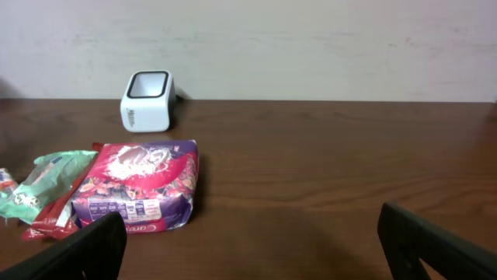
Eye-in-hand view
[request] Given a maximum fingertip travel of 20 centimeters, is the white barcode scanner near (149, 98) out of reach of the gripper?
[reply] Yes
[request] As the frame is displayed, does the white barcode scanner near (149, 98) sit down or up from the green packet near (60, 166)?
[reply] Up
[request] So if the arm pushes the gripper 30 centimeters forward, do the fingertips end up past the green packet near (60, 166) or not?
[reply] Yes
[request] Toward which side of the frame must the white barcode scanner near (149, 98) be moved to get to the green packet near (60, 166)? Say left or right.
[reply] Left
